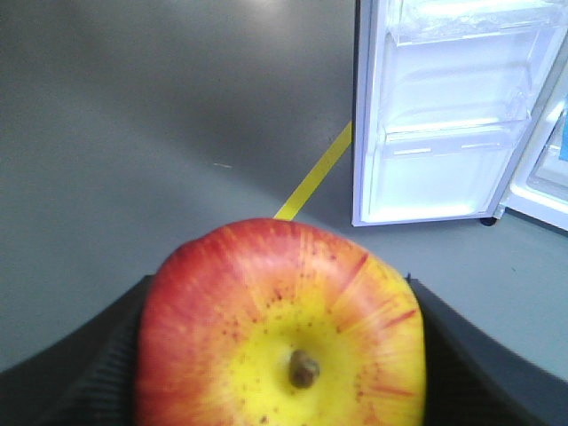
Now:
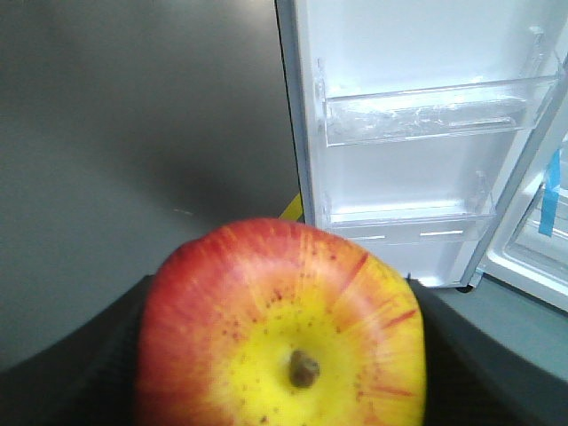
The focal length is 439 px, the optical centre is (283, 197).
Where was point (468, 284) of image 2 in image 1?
[493, 215]
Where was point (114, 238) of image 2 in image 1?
[161, 188]
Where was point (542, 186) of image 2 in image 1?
[563, 113]
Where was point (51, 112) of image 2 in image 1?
[89, 83]
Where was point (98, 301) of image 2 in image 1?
[151, 241]
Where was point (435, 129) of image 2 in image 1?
[488, 28]
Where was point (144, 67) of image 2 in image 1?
[175, 43]
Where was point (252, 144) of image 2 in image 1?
[283, 106]
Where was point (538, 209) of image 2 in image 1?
[559, 135]
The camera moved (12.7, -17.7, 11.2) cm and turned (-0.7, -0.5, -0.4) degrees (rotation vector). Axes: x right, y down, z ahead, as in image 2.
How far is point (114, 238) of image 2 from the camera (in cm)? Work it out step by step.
In image 1: (161, 188)
Lens distortion: small
Without the rotation = (161, 188) rotated by (0.7, 0.5, 0.4) degrees = (165, 182)
Shift in y = 182 - 238 = -56 px
Pixels from centre = 182 - 197 = -15 px
Depth = (focal length · move down - pixels from centre · move ahead) / shift = (439 · (-17.7) - (-15) · 11.2) / (-56) = (-7770.3 - (-168)) / (-56) = -7602.3 / (-56) = 135.8 cm
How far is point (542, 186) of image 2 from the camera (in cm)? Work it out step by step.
In image 1: (563, 113)
Lens distortion: small
Without the rotation = (563, 113) rotated by (0.7, 0.5, 0.4) degrees = (570, 109)
Shift in y = 109 - 186 = -77 px
Pixels from centre = 109 - 197 = -88 px
Depth = (focal length · move down - pixels from centre · move ahead) / shift = (439 · (-17.7) - (-88) · 11.2) / (-77) = (-7770.3 - (-985.6)) / (-77) = -6784.7 / (-77) = 88.1 cm
